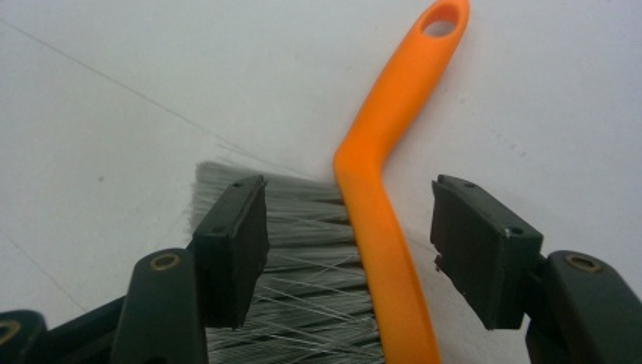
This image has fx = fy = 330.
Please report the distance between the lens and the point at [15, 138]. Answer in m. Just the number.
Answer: 0.181
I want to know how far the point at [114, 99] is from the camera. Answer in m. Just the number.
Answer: 0.184
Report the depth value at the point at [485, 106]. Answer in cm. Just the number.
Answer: 15.1
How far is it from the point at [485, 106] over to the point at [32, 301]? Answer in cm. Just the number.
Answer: 21.6
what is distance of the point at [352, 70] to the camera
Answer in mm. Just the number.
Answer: 170
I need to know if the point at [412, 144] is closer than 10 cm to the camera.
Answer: no
